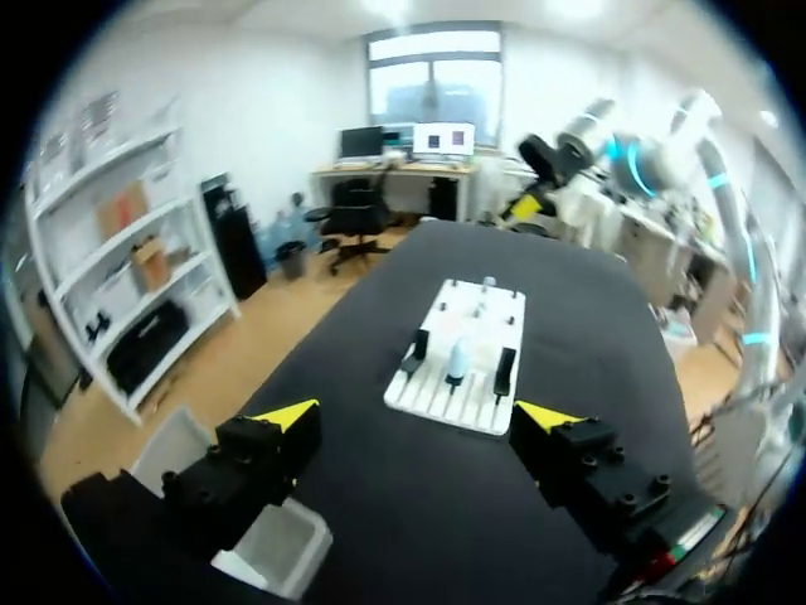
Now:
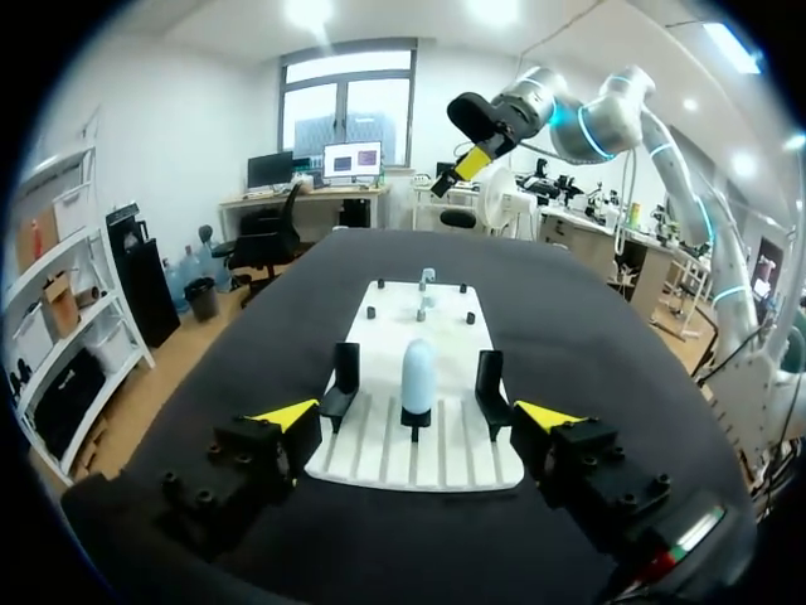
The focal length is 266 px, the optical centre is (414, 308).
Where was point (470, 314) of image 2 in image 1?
[511, 317]
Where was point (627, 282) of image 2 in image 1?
[694, 296]
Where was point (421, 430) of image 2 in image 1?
[456, 388]
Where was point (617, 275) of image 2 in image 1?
[685, 286]
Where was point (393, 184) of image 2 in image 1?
[482, 164]
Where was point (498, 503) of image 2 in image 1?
[486, 441]
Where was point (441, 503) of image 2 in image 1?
[456, 432]
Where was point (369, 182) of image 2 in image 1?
[459, 161]
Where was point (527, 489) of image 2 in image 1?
[506, 439]
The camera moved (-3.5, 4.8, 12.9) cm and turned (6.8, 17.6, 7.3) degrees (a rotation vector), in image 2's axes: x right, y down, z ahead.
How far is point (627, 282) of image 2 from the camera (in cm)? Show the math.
In image 1: (694, 296)
Lens distortion: too large to triangulate
Estimated depth ≈ 142.7 cm
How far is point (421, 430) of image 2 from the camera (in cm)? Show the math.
In image 1: (456, 388)
Lens distortion: too large to triangulate
Estimated depth ≈ 18.4 cm
